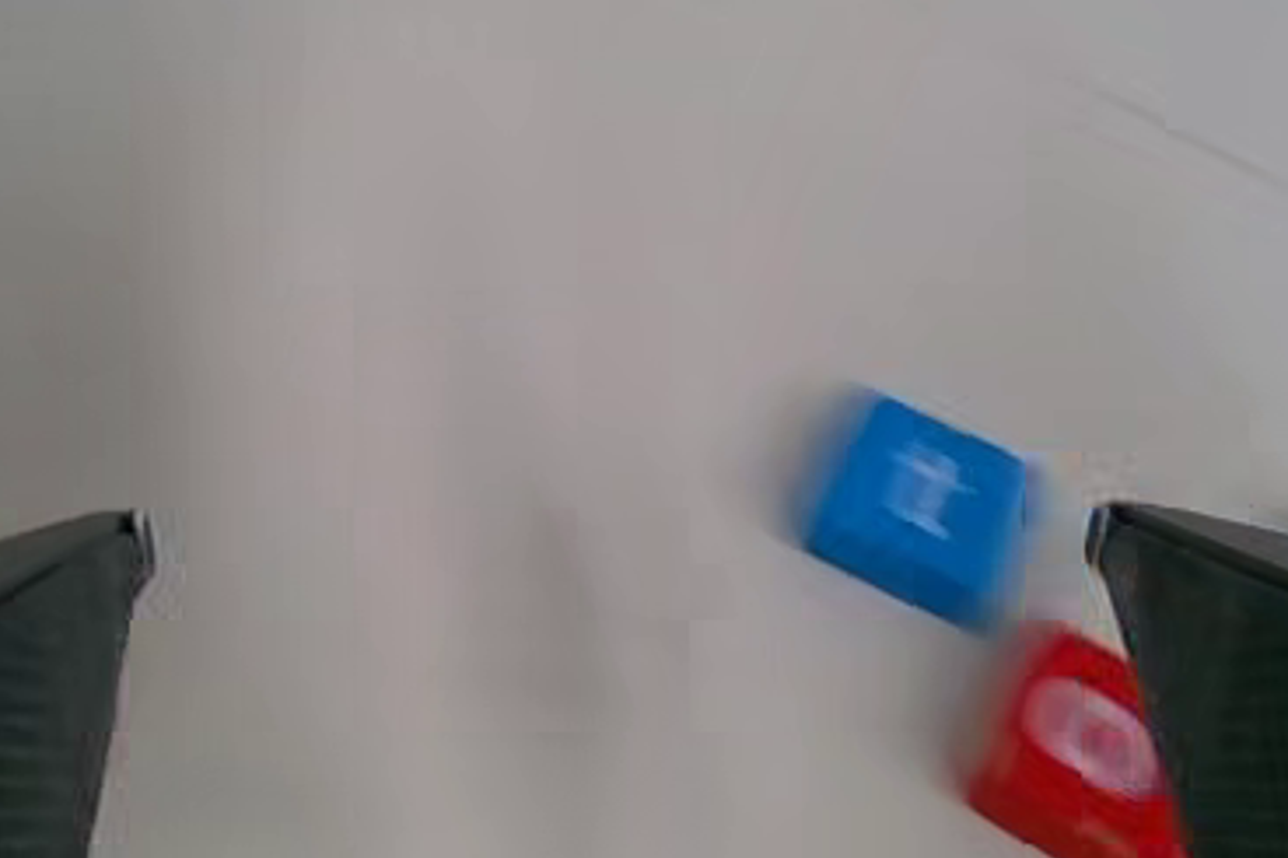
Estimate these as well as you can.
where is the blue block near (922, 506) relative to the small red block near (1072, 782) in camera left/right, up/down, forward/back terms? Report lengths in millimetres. 13 millimeters to the left, 36 millimeters up, 29 millimeters forward
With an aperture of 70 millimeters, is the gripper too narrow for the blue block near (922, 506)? no
